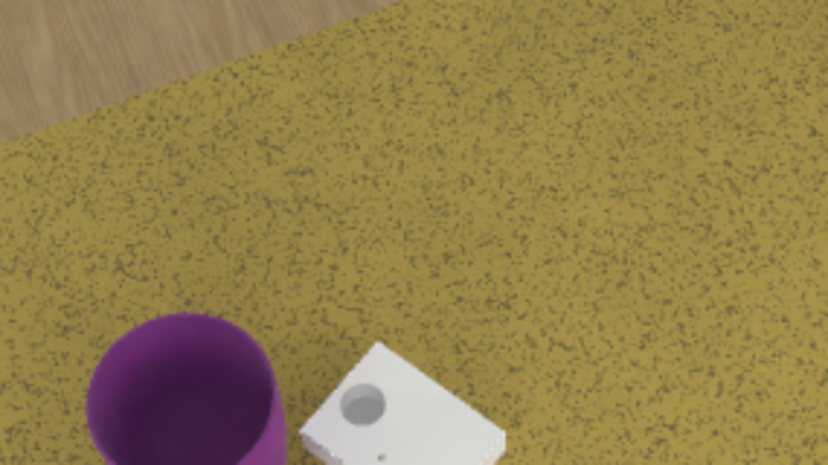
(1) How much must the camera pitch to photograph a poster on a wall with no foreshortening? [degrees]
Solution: 62°.
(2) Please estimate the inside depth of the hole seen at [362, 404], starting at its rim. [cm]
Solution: 2.0 cm.
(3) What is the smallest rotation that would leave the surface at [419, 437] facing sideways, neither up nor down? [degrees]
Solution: 90°.
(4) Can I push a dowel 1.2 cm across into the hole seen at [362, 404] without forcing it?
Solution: Yep.
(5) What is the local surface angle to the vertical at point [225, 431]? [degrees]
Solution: 90°.
